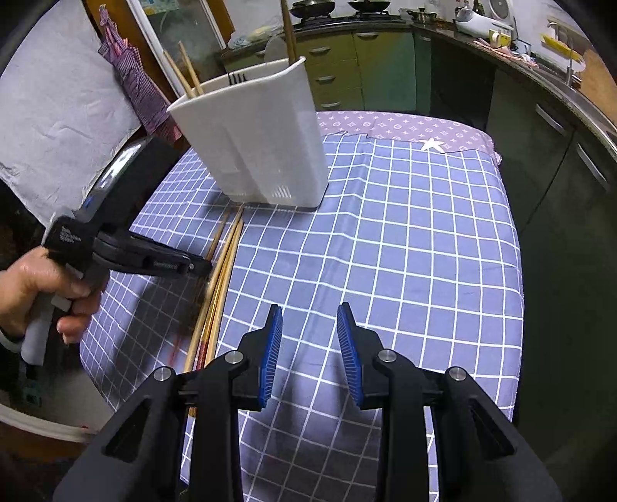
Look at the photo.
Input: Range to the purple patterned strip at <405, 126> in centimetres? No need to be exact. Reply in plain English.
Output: From where the picture was taken, the purple patterned strip at <405, 126> is about 32 cm away.
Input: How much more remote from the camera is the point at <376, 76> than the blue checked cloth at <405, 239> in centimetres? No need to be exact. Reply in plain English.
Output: The additional distance from the camera to the point at <376, 76>, beyond the blue checked cloth at <405, 239>, is 101 cm.
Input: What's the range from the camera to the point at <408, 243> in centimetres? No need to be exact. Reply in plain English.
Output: As far as I can tell, the point at <408, 243> is 22 cm from the camera.
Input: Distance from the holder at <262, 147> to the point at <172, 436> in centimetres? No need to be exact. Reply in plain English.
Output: The distance from the point at <172, 436> to the holder at <262, 147> is 22 cm.
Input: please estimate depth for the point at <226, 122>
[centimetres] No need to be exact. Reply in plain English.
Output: In this image, the depth of the point at <226, 122> is roughly 18 cm.
